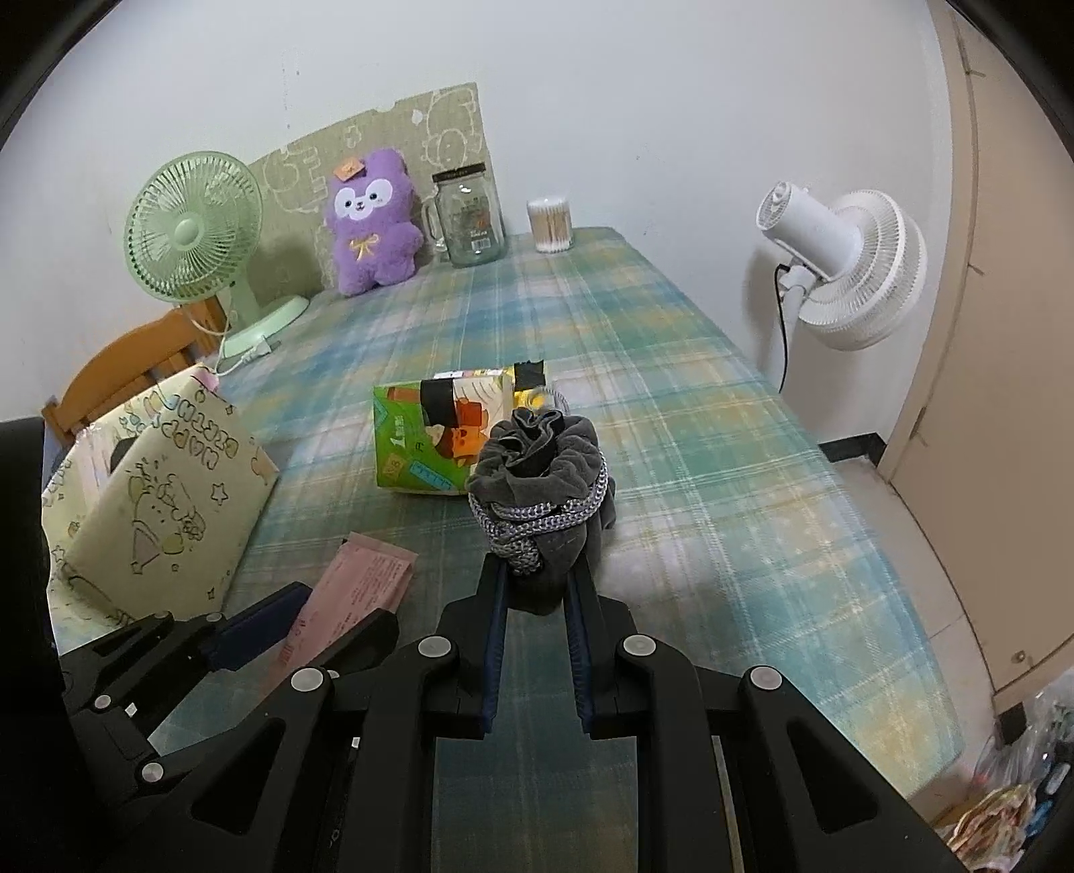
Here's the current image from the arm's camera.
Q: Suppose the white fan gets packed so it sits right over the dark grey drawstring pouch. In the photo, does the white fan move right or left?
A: left
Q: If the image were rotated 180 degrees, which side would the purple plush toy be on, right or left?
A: right
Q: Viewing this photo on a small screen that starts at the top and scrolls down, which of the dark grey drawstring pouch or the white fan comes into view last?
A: the dark grey drawstring pouch
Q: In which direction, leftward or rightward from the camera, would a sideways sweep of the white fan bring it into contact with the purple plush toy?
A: leftward
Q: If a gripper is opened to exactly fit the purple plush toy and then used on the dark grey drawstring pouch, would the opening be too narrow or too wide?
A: too wide
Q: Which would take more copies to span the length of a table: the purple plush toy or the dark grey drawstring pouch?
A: the dark grey drawstring pouch
